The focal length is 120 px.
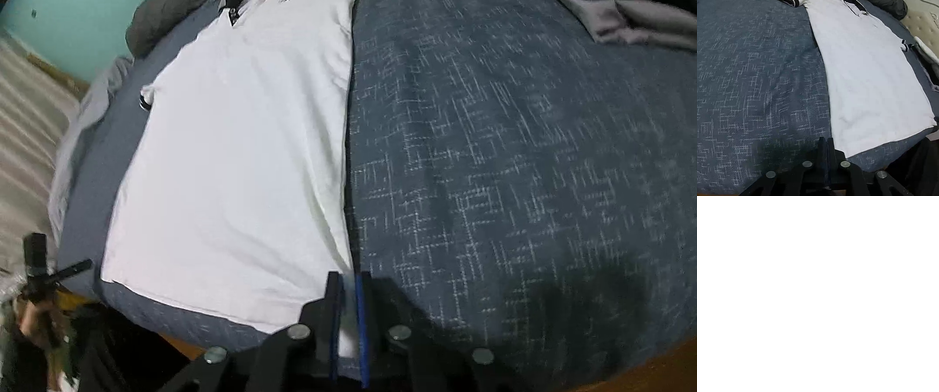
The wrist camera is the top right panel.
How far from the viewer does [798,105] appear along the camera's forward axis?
0.164 metres

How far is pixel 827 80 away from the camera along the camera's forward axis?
0.200m

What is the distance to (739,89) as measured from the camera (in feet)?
0.467

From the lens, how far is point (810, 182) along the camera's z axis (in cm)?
6.2

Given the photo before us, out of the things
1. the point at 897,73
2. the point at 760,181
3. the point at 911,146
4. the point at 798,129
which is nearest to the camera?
the point at 760,181

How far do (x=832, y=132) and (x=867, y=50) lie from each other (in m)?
0.264

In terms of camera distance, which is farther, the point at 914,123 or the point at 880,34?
the point at 880,34

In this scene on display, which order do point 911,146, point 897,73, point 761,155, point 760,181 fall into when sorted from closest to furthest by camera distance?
point 760,181
point 761,155
point 911,146
point 897,73

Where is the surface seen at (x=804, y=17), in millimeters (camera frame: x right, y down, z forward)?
(-42, -227, 276)

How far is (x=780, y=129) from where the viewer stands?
14.2 centimetres

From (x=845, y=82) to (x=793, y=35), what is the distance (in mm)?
157

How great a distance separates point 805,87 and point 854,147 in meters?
0.121

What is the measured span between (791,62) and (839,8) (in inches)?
15.42

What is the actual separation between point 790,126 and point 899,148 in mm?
235

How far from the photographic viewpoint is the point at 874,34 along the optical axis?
0.385 metres

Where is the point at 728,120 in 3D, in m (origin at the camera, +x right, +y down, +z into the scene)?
(-0.119, 0.025, 0.120)

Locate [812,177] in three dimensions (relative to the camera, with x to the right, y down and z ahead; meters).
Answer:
(-0.005, 0.053, 0.066)

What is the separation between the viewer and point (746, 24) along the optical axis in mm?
200

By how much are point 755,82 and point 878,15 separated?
3.068ft

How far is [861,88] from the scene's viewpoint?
0.223m

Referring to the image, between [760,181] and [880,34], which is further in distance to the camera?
[880,34]

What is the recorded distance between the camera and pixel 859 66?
25.0 centimetres

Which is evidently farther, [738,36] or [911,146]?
[911,146]
